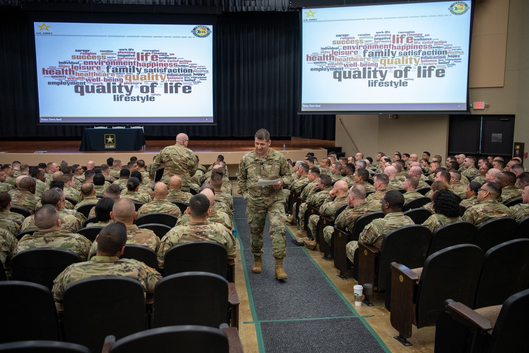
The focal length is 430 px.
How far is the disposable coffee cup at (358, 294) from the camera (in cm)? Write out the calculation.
Opposite edges: (358, 284), (359, 306)
Actual size ≈ 20.0 cm
Apparent size = √((359 - 358)² + (306 - 284)²) = 22 px
Distance from the camera = focal length × actual size / apparent size = 430 × 20.0 / 22 = 390.9 cm
